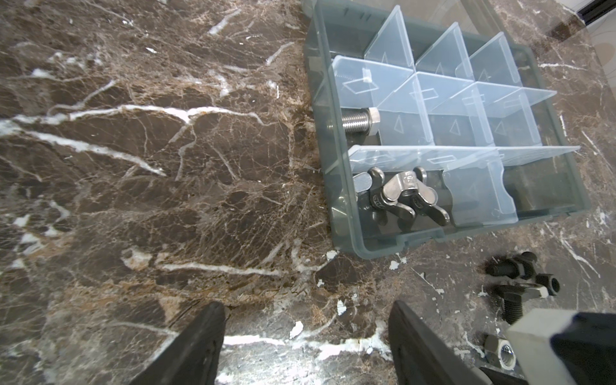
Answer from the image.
Query: Sideways adjustment for the silver screw at [359, 122]? Roughly is fine.
Result: right by 0.05 metres
Query: Sideways adjustment for the grey organiser box at [500, 222]? Roughly is fine.
Result: right by 0.17 metres
Query: Camera-to-silver screw at [359, 122] range? Roughly is fine.
Result: 0.20 metres
Query: How far ahead of the fingertips is the grey organiser box at [500, 222], measured along the gripper's pointing direction? Roughly is fine.
Result: 0.09 metres
Query: wrist camera vertical offset from the gripper's centerline to the silver screw at [359, 122]
Roughly is fine.
Result: up by 0.05 metres
